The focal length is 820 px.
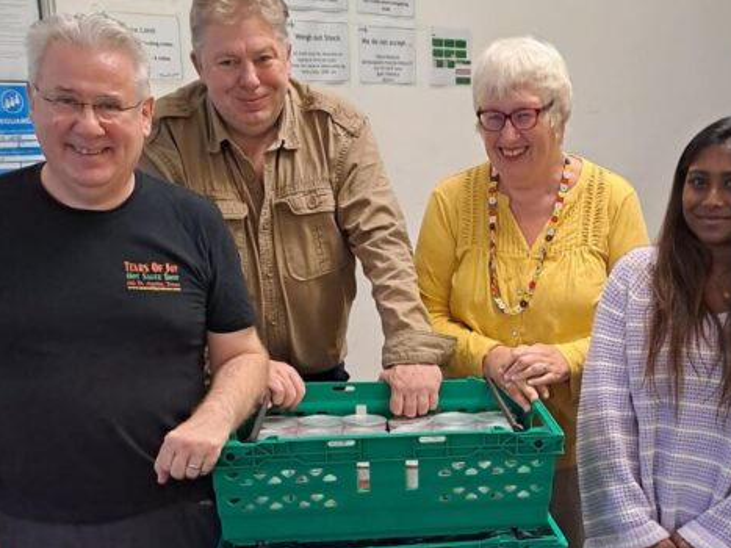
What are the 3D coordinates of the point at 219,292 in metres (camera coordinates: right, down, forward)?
(-0.23, 0.03, 1.34)

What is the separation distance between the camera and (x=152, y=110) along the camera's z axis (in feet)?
4.68

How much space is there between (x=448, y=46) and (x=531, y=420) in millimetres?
2214

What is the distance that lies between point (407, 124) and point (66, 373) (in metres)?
2.08

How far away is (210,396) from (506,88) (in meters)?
0.82

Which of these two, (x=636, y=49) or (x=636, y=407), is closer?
(x=636, y=407)

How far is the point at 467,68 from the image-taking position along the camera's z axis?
3223 mm

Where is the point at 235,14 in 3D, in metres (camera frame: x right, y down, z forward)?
(-0.22, -0.45, 1.44)

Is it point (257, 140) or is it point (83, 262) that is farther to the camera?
point (257, 140)

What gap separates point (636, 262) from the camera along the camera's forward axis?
58.7 inches

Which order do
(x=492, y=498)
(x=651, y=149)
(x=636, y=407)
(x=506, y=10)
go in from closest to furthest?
(x=492, y=498) → (x=636, y=407) → (x=506, y=10) → (x=651, y=149)

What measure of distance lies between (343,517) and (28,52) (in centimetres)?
82

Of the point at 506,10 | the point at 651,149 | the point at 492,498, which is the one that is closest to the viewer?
the point at 492,498

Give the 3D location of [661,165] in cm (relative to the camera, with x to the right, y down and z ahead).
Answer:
(151, -55, 406)

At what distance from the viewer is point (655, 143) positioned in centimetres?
401

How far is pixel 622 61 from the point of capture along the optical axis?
149 inches

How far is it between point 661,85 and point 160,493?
3.48 metres

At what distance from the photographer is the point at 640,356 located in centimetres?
142

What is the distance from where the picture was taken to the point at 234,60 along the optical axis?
1.47m

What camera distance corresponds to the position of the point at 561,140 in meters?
1.66

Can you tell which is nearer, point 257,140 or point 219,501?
point 219,501

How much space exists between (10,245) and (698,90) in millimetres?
3815

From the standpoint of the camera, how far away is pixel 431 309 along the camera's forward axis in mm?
1740
